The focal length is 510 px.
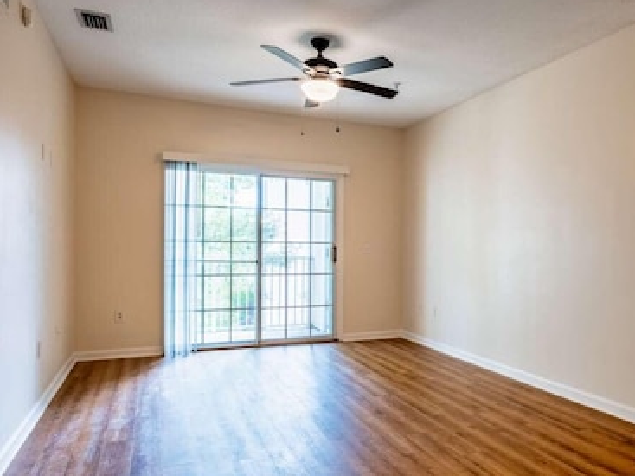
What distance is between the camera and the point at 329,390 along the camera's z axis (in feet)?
14.1

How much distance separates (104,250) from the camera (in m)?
5.78

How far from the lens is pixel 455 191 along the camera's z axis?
5575 mm

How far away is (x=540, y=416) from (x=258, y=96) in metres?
4.19

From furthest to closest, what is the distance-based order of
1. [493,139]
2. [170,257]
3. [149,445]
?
[170,257]
[493,139]
[149,445]

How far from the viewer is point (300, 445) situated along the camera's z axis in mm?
3139

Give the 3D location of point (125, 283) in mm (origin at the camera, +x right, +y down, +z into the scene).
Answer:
(-2000, 492, 5836)

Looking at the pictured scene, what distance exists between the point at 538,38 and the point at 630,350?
2.43 metres

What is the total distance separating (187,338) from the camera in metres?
5.89

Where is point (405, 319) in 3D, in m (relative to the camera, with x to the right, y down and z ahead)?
(1.20, 1.09, 6.67)

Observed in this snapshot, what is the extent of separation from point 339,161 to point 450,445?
165 inches

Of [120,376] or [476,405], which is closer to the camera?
[476,405]

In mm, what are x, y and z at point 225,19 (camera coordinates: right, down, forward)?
(-621, -1549, 3813)

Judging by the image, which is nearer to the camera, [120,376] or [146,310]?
[120,376]

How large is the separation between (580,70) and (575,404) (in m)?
2.67

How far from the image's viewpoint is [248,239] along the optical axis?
628 centimetres

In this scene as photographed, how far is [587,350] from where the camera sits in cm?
367

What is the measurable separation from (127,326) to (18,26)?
3.34 m

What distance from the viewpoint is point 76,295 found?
5.70 meters

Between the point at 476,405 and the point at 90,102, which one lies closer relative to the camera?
the point at 476,405

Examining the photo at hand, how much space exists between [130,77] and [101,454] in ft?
11.7

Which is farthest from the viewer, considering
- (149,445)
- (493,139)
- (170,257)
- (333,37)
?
(170,257)

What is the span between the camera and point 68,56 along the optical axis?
4838 millimetres
